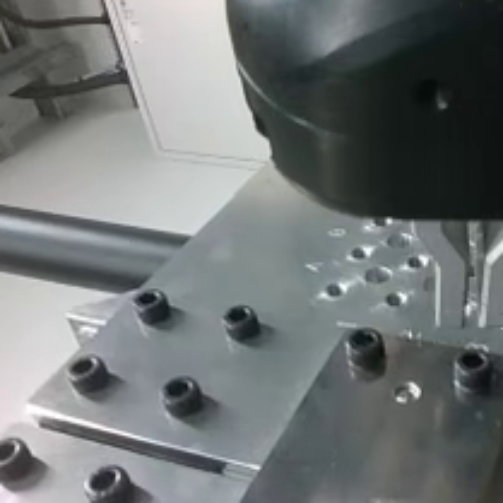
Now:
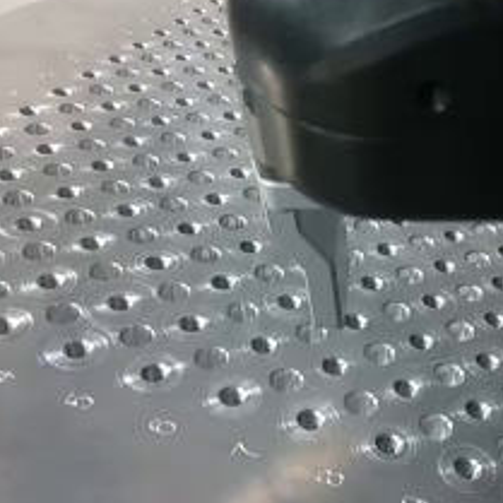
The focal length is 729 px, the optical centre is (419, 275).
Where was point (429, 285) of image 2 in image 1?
out of view
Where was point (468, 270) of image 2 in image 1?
out of view
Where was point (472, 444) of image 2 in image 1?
out of view
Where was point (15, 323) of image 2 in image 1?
out of view
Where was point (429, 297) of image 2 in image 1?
out of view
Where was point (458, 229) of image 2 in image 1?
out of view
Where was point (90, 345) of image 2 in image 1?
out of view
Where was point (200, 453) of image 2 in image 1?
out of view
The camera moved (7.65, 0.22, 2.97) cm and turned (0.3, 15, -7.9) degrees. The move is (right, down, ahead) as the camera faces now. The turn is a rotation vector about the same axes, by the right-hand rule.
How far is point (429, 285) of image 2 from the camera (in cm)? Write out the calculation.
Same point in image 1: out of view, so can't triangulate
Estimated depth ≈ 23.3 cm
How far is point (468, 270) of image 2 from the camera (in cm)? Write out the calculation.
Same point in image 1: out of view, so can't triangulate
Estimated depth ≈ 24.4 cm
